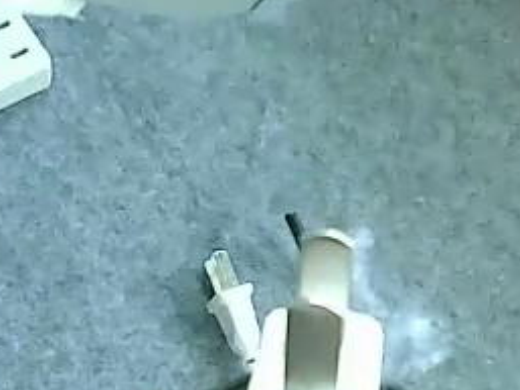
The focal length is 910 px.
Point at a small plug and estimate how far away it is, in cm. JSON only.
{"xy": [229, 306], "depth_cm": 33.6}
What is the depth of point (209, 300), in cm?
35.0
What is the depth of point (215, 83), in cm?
37.6
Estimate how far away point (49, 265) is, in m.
0.331
